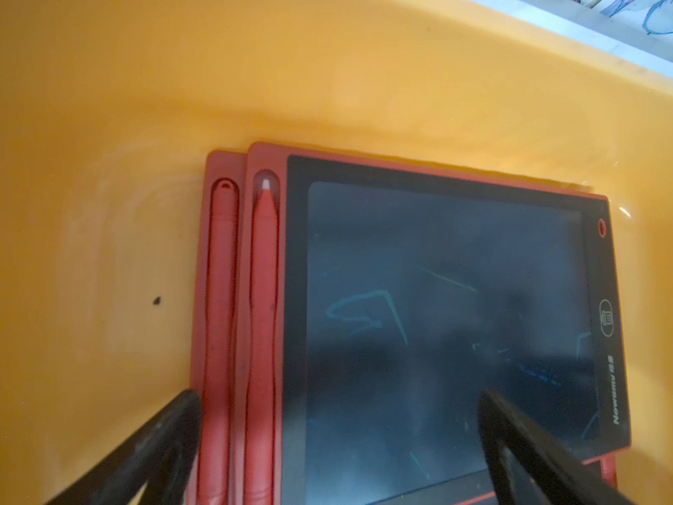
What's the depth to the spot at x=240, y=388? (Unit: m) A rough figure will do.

approx. 0.10 metres

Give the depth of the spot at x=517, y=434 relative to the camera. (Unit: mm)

approx. 75 millimetres

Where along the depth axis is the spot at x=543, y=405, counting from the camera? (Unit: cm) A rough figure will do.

approx. 15 centimetres

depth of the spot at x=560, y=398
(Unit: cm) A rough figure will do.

approx. 15 centimetres

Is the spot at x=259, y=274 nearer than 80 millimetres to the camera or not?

no

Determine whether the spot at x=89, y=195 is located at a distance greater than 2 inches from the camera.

yes

